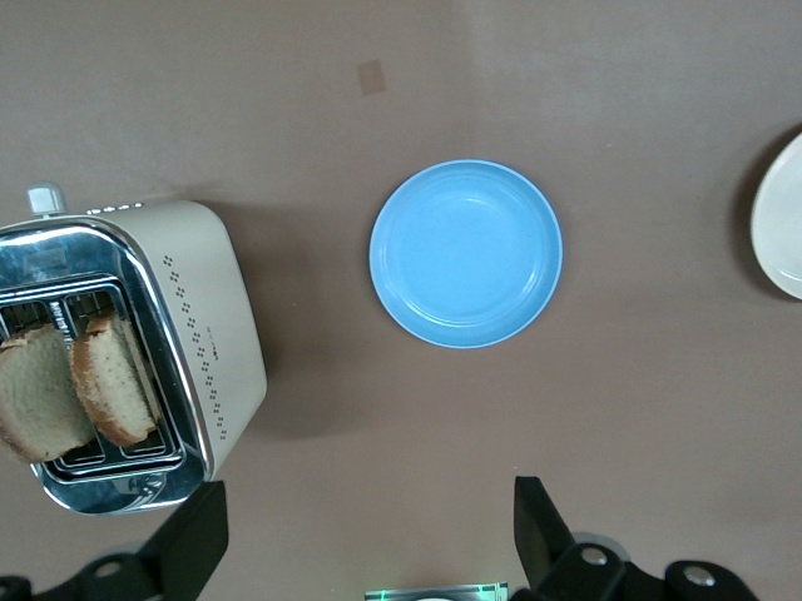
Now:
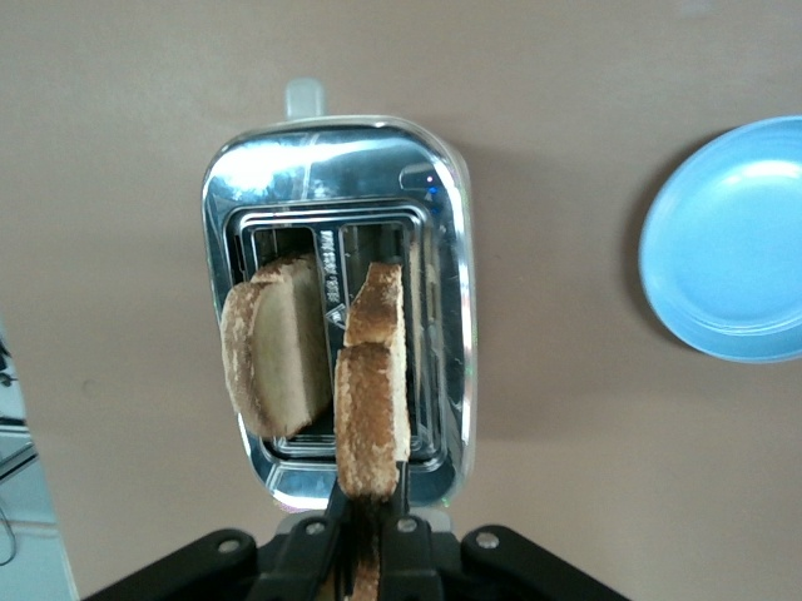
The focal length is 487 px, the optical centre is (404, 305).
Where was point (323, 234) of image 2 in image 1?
[52, 305]
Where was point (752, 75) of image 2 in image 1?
[428, 130]
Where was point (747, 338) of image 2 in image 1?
[473, 329]
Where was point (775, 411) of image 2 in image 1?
[514, 382]
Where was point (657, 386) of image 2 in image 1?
[421, 375]
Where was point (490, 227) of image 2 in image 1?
[260, 266]
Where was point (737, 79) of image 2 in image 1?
[418, 133]
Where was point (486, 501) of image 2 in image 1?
[311, 490]
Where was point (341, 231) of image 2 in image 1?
[65, 301]
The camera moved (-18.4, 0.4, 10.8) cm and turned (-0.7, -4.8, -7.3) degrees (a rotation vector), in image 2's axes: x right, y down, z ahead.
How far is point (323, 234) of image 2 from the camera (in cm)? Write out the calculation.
In image 1: (52, 305)
Lens distortion: small
Corrected for the turn = (52, 305) rotated by (0.7, 4.8, 7.3) degrees = (113, 259)
Parallax in x = 113 - 323 = -210 px
Pixels from centre = 113 - 404 = -291 px
Depth = (focal length * move right - pixels from centre * move ahead) / parallax = (487 * (-18.4) - (-291) * 10.8) / (-210) = (-8960.8 - (-3142.8)) / (-210) = -5818 / (-210) = 27.7 cm
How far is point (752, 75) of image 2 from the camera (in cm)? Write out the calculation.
In image 1: (428, 130)
Lens distortion: small
Corrected for the turn = (428, 130) rotated by (0.7, 4.8, 7.3) degrees = (492, 129)
Parallax in x = 492 - 752 = -260 px
Pixels from centre = 492 - 404 = 88 px
Depth = (focal length * move right - pixels from centre * move ahead) / parallax = (487 * (-18.4) - 88 * 10.8) / (-260) = (-8960.8 - 950.4) / (-260) = -9911.2 / (-260) = 38.1 cm
